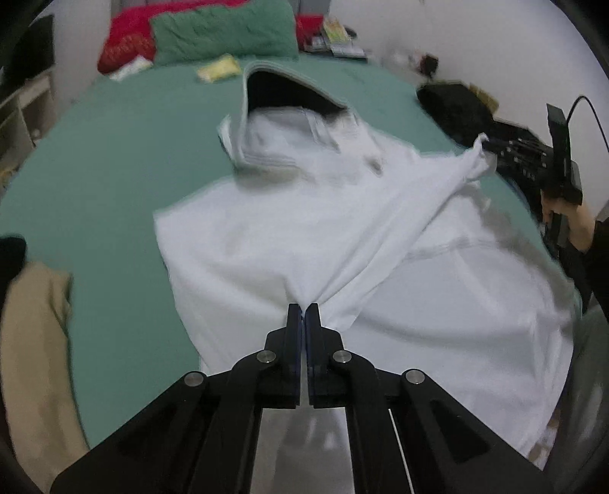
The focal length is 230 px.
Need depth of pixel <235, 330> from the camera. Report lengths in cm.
The depth is 15.2cm.
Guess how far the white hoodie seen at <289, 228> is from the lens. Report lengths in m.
Approximately 0.203m.
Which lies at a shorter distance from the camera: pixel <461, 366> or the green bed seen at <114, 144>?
Pixel <461, 366>, I think.
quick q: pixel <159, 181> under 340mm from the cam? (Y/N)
Y
